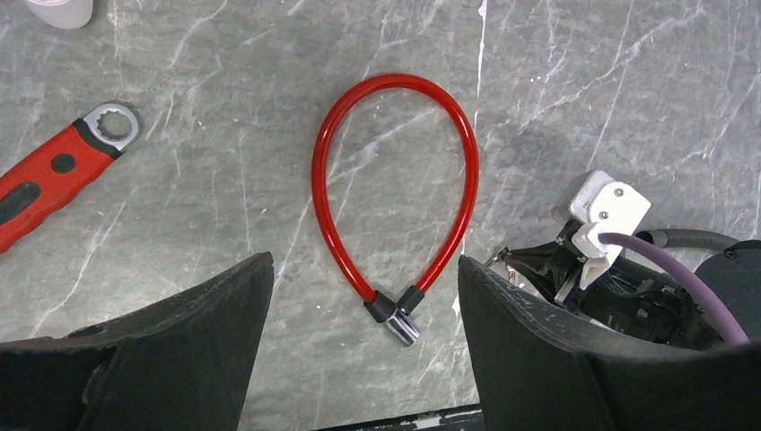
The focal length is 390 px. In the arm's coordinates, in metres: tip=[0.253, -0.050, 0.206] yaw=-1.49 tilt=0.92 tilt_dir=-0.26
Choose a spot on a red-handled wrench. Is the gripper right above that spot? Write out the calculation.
Red-handled wrench: pixel (40, 184)
Where the gripper would land: (280, 228)
Gap right in the picture ≈ -0.159 m
Gap up in the picture ≈ 0.034 m
Picture right, in the arm's axes = (cos(yaw), sin(yaw)) = (cos(-1.49), sin(-1.49)) = (0.081, -0.997)
Picture up, in the arm's axes = (-sin(yaw), cos(yaw)) = (0.997, 0.081)
Move = gap right * picture right + gap up * picture up = -0.159 * (0.081, -0.997) + 0.034 * (0.997, 0.081) = (0.021, 0.161) m
Goal = tip + move = (0.253, -0.050) + (0.021, 0.161) = (0.274, 0.111) m
Distance to move = sqrt(0.021^2 + 0.161^2) = 0.162 m
Lined up (within 0.02 m)? 0.162 >= 0.02, so no
